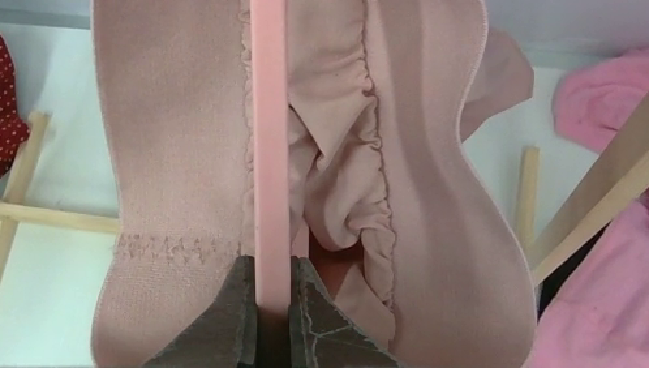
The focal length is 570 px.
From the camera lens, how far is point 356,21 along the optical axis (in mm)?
171

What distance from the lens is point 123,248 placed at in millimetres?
163

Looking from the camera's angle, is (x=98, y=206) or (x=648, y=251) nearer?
(x=648, y=251)

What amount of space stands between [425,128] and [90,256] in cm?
57.4

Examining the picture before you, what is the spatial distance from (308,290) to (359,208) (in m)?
0.070

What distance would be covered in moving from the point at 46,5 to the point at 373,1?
0.745m

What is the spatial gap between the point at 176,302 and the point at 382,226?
0.068 metres

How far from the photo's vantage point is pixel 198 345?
8.5 centimetres

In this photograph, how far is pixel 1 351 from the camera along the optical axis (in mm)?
622

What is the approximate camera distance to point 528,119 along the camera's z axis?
0.610 metres

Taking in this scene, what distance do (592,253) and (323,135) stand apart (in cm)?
41.8

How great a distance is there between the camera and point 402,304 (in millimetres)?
182

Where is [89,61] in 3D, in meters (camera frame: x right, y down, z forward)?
(-0.316, -0.163, 0.736)

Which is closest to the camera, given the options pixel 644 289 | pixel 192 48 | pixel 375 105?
pixel 192 48

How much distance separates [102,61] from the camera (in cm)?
14.6

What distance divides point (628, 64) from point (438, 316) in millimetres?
508

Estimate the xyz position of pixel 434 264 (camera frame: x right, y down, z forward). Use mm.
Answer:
(34, 25, 177)

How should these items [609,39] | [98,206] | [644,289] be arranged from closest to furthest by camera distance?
1. [644,289]
2. [609,39]
3. [98,206]

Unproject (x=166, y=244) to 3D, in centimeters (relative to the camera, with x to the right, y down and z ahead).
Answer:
(-4.7, 1.8, 16.3)

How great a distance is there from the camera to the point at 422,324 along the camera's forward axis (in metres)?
0.180

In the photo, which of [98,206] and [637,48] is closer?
[637,48]

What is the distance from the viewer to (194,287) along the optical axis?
16.1 cm

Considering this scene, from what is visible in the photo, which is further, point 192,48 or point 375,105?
point 375,105
